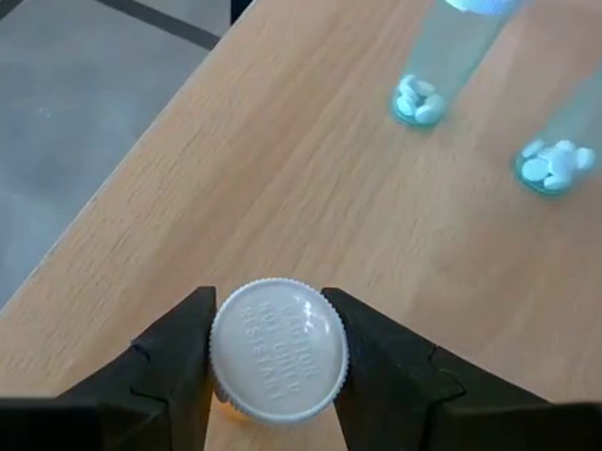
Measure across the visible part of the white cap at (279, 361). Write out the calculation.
Actual size ≈ 2.5 cm
Edges: (279, 278), (279, 422)
Apparent size = 422 − 278 = 144 px
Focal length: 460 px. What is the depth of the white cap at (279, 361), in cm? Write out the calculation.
Distance = focal length × actual size / apparent size = 460 × 2.5 / 144 = 8.0 cm
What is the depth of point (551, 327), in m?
0.146
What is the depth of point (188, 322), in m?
0.084
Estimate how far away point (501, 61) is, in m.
0.192
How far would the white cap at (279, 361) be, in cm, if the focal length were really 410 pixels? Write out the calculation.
Distance = focal length × actual size / apparent size = 410 × 2.5 / 144 = 7.1 cm
